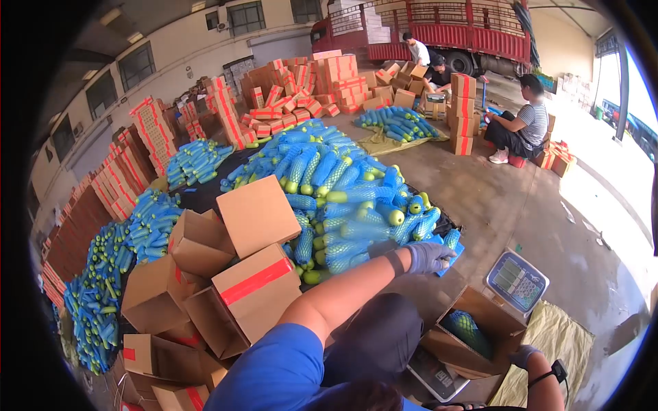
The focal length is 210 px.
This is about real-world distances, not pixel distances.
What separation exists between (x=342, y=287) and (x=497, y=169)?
171.0 cm

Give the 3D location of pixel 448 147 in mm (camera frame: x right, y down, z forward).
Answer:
(942, -574, 1737)

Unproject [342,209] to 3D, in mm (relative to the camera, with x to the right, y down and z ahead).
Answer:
(-22, -2, 949)

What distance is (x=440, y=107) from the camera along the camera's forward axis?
2090 millimetres

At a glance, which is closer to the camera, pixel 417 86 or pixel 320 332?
pixel 320 332

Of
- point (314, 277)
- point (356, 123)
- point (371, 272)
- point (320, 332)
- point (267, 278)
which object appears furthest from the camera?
point (356, 123)

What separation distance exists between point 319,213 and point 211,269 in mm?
575

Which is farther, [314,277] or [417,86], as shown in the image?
[417,86]

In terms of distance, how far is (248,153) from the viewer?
7.601ft

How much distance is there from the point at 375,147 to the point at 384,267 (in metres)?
1.591

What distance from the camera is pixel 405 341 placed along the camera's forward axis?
40.0 centimetres

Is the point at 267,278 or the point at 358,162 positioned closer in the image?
the point at 267,278

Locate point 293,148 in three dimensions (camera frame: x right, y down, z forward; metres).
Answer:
(-0.313, -0.353, 1.152)

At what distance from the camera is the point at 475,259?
3.124 feet

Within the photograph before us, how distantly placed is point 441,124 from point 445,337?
2360mm

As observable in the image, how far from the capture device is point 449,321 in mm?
610

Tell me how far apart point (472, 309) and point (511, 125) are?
1500 mm

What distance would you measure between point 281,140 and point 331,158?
36.9 cm

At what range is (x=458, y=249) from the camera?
99.5 centimetres

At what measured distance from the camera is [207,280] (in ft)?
2.477

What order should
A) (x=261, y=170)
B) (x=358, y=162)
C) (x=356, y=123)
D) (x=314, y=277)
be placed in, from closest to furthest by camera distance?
(x=314, y=277) < (x=358, y=162) < (x=261, y=170) < (x=356, y=123)

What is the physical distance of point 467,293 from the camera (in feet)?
1.813

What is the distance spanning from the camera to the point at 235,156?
2.237 meters
